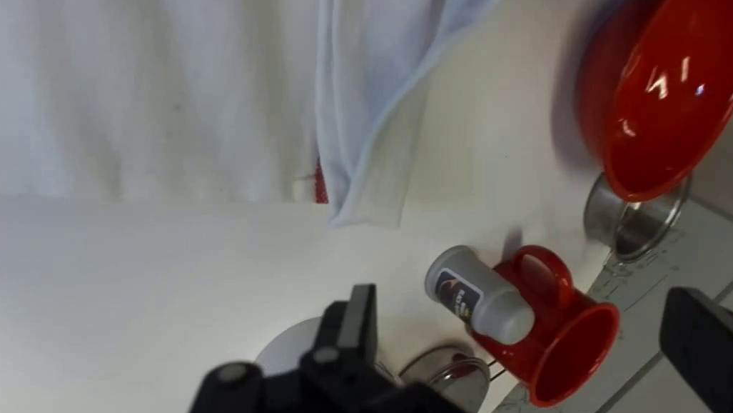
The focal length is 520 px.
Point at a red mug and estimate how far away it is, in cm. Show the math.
Pixel: (565, 329)
Endpoints: (504, 366), (573, 287)
Size in the image = √((573 − 504)² + (366 − 287)²) = 105 px
Actual size ≈ 7.6 cm
Distance = focal length × actual size / size in the image = 520 × 7.6 / 105 = 37.6 cm
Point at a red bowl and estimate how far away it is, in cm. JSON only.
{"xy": [670, 57], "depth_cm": 39.2}
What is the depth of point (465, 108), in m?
0.316
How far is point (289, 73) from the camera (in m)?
0.230
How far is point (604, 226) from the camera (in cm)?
44.7
